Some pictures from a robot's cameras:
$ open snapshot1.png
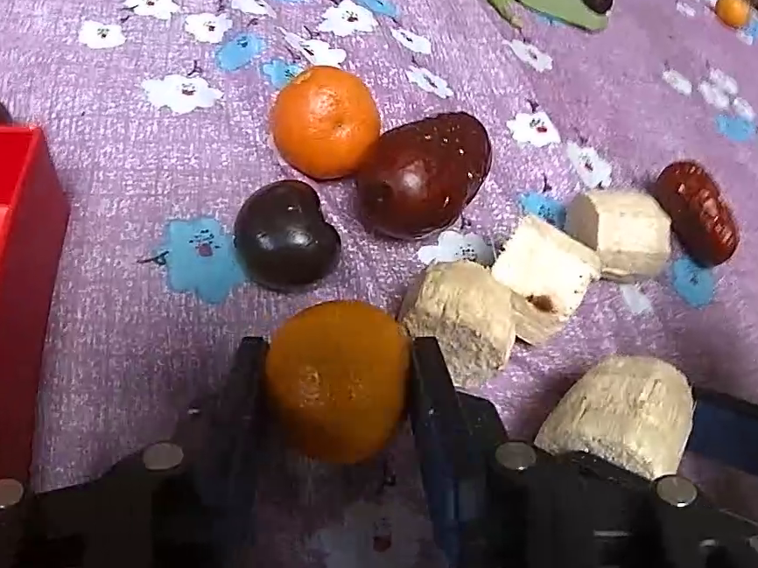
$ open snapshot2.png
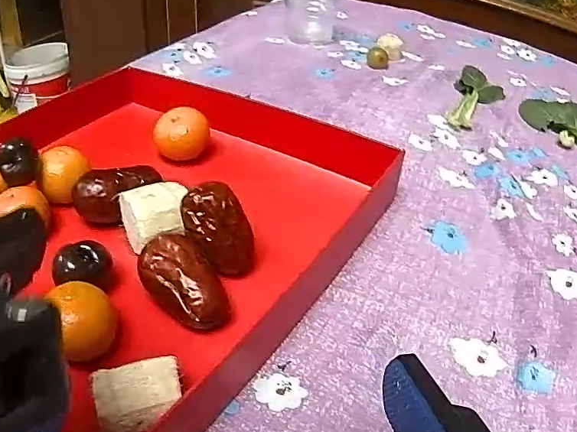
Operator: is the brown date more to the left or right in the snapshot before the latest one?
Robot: right
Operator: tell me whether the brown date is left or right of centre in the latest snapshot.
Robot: left
